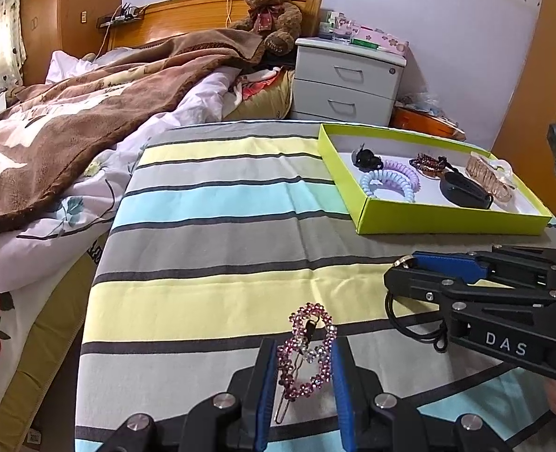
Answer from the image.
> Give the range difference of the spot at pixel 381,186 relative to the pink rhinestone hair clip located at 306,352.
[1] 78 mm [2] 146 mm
2
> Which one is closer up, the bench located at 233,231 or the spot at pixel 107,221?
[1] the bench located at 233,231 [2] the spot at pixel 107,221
1
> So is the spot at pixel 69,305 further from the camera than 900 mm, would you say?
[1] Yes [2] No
2
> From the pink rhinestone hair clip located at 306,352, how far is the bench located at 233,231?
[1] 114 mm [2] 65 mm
1
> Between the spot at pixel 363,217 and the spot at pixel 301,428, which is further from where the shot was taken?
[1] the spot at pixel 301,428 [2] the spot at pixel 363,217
2
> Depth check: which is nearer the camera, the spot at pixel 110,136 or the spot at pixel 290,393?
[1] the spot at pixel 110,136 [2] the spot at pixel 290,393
2
